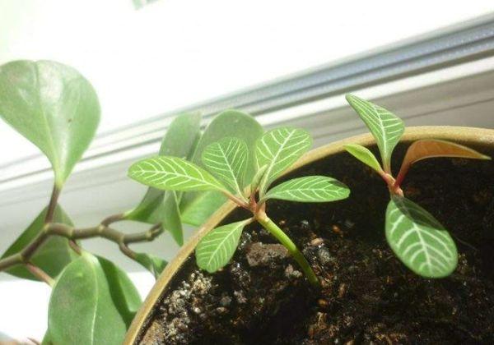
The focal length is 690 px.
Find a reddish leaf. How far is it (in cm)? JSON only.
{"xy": [435, 152], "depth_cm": 24.2}
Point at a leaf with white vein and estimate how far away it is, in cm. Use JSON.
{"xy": [173, 174], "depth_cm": 26.7}
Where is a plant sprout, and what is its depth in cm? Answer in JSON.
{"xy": [235, 183], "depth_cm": 28.0}
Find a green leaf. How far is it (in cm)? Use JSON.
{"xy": [209, 137], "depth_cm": 34.0}
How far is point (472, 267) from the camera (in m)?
0.269
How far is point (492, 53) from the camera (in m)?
0.345
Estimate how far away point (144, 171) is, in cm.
26.4
